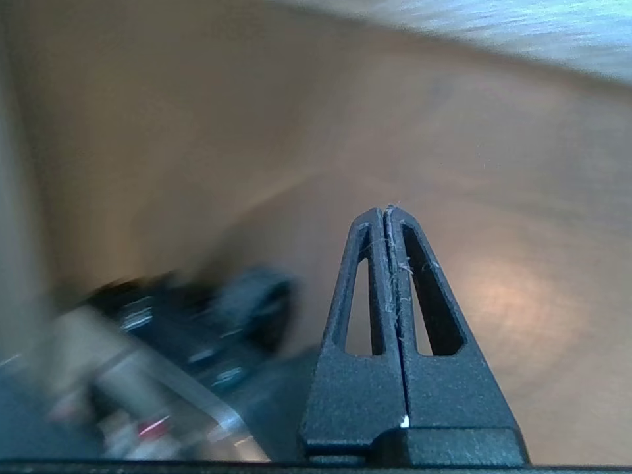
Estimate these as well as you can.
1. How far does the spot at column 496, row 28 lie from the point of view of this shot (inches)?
14.4 in
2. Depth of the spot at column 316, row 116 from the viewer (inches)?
20.1 in
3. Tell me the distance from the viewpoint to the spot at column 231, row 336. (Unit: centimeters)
51.7 cm
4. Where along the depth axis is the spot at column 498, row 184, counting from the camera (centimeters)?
41.9 cm
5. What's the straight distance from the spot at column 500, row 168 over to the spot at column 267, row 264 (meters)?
0.365 m
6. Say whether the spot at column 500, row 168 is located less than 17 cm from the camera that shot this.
no
